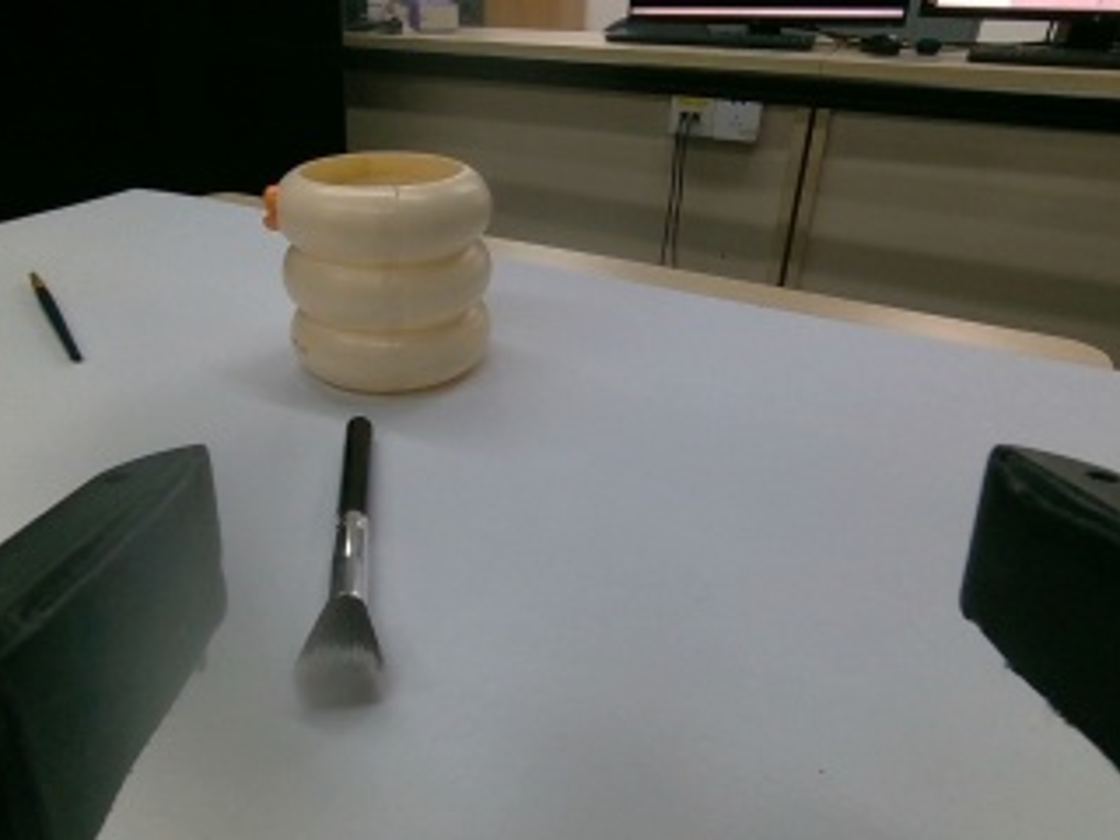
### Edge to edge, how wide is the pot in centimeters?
9.6 centimeters

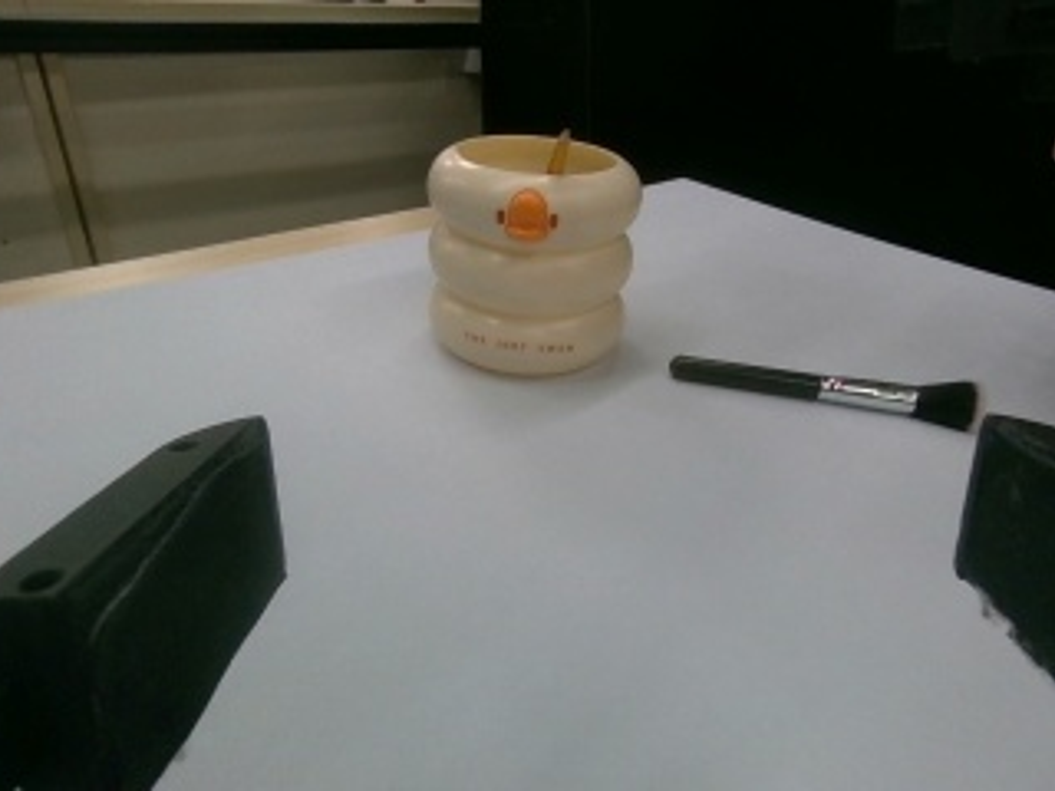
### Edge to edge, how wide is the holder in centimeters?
9.9 centimeters

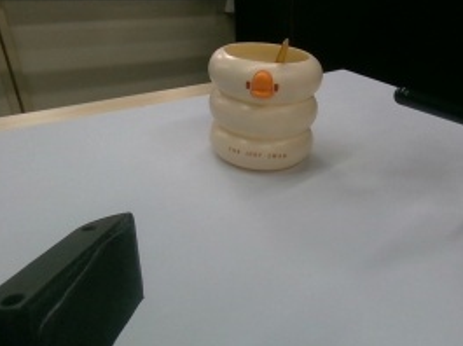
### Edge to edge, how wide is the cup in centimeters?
9.9 centimeters

